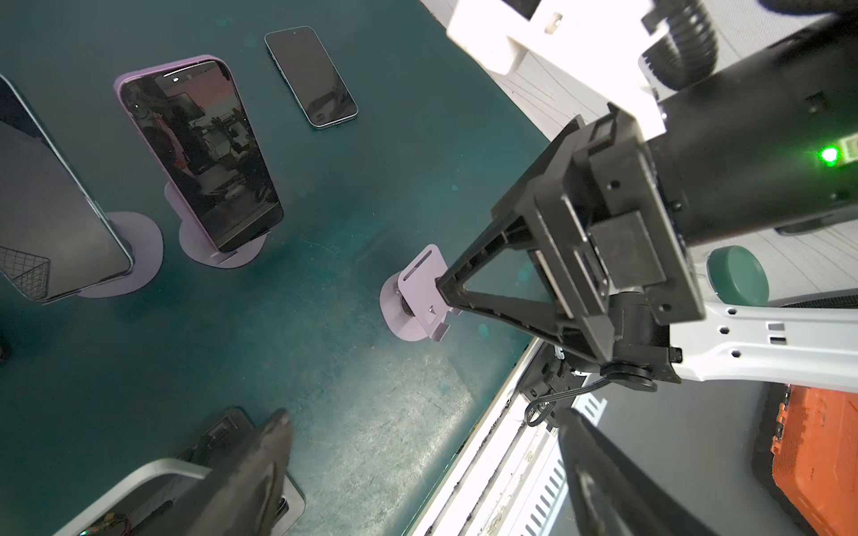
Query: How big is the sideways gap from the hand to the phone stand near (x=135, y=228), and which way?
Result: Left by 0.294 m
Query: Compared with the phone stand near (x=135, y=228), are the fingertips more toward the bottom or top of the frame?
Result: Bottom
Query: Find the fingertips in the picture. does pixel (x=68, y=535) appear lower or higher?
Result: Lower
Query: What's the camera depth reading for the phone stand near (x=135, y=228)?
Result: 0.311 m
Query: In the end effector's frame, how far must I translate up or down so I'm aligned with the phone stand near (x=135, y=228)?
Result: Down by 0.027 m
